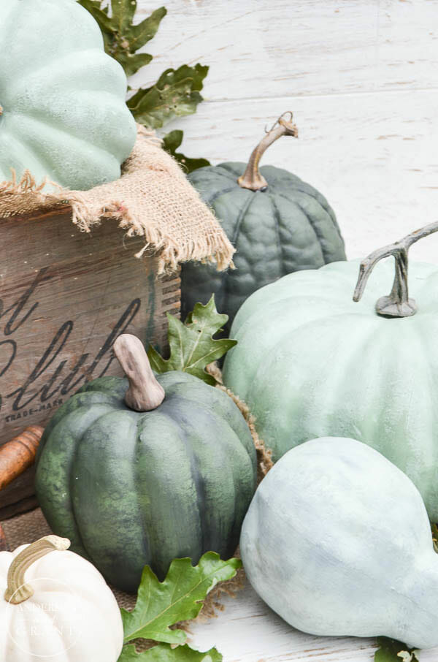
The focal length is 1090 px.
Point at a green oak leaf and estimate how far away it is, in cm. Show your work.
Pixel: (174, 597)
Endpoints: (125, 636), (239, 559)
Size in pixels = √((239 - 125)² + (636 - 559)²) = 138 px
True size ≈ 8.7 cm
Depth = focal length × true size / size in pixels = 1090 × 8.7 / 138 = 68.7 cm
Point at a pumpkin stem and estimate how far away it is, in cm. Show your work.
Pixel: (260, 149)
Endpoints: (244, 188), (290, 111)
Size in pixels = √((290 - 244)² + (188 - 111)²) = 90 px
True size ≈ 7.9 cm
Depth = focal length × true size / size in pixels = 1090 × 7.9 / 90 = 95.7 cm
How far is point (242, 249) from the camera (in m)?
0.948
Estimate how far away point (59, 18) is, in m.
0.777
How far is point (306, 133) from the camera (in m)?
1.146
